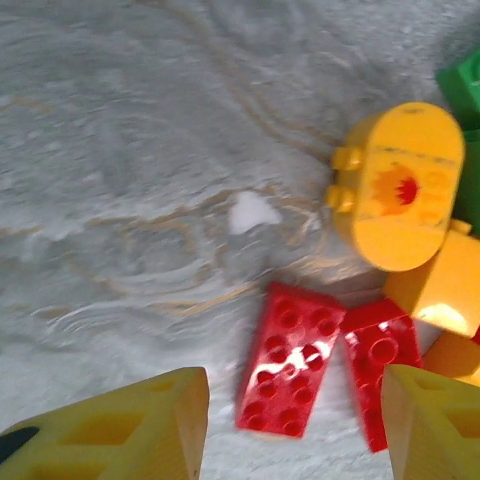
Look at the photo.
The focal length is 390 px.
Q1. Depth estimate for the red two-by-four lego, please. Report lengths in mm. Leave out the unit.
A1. 166

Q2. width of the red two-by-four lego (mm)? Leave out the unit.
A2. 33

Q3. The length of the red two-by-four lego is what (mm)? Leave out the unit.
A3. 64

